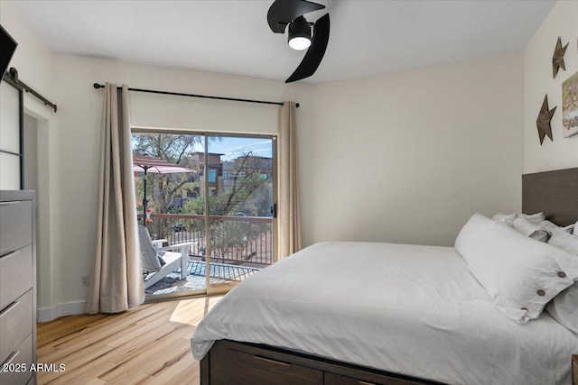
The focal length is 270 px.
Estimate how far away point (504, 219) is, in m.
2.10
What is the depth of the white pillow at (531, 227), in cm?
169.7
